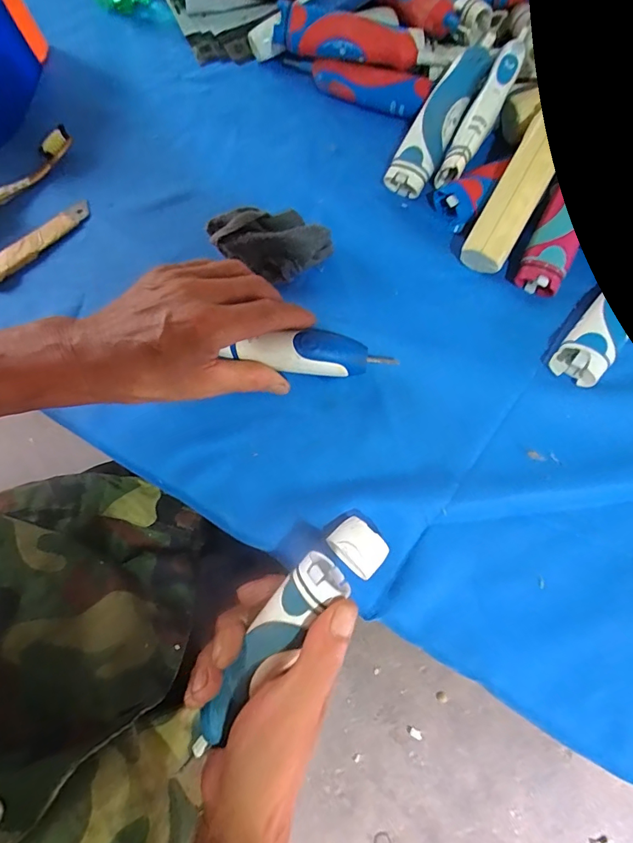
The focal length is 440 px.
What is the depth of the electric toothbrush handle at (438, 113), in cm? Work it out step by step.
Endpoints: (482, 46), (397, 195)
Real size ≈ 14.6 cm
Size in the image = √((482 − 397)² + (195 − 46)²) = 172 px
Distance = focal length × real size ÷ size in the image = 440 × 14.6 ÷ 172 = 37.3 cm
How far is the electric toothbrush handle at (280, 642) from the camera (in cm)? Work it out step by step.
Endpoints: (340, 571), (191, 749)
Real size ≈ 13.7 cm
Size in the image = √((340 − 191)² + (749 − 571)²) = 232 px
Distance = focal length × real size ÷ size in the image = 440 × 13.7 ÷ 232 = 26.0 cm
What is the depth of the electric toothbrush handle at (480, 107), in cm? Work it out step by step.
Endpoints: (526, 27), (436, 189)
Real size ≈ 15.4 cm
Size in the image = √((526 − 436)² + (189 − 27)²) = 185 px
Distance = focal length × real size ÷ size in the image = 440 × 15.4 ÷ 185 = 36.6 cm
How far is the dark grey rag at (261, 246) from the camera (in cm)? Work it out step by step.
Endpoints: (225, 213), (317, 265)
Real size ≈ 8.5 cm
Size in the image = √((317 − 225)² + (265 − 213)²) = 106 px
Distance = focal length × real size ÷ size in the image = 440 × 8.5 ÷ 106 = 35.3 cm
